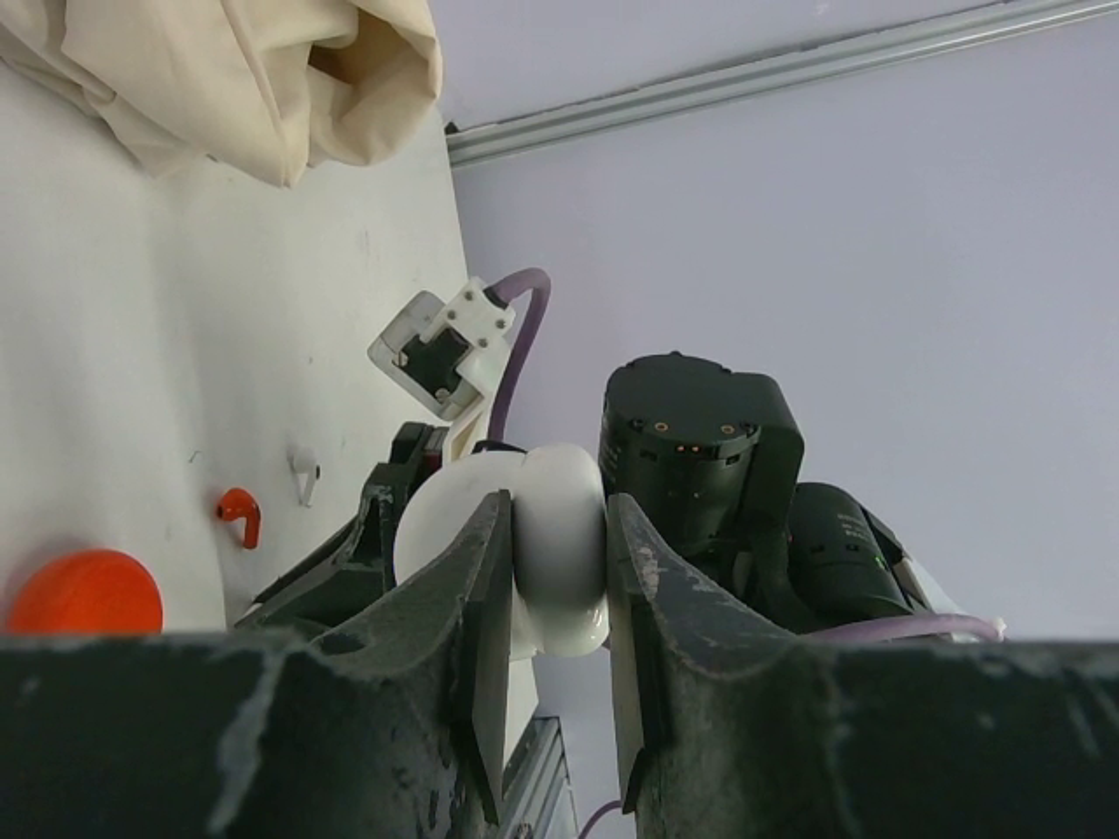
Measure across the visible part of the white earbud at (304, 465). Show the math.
Actual span ≈ 2.7 cm
Opposite edges: (299, 445), (312, 492)
Apparent span = √((312 − 299)² + (492 − 445)²) = 49 px
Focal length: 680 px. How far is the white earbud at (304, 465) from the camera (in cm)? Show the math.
Distance = focal length × actual span / apparent span = 680 × 2.7 / 49 = 37.5 cm
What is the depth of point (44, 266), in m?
0.237
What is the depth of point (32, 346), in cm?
22.7
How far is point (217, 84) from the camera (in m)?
0.241
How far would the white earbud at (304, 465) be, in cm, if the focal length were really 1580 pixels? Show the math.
Distance = focal length × actual span / apparent span = 1580 × 2.7 / 49 = 87.1 cm
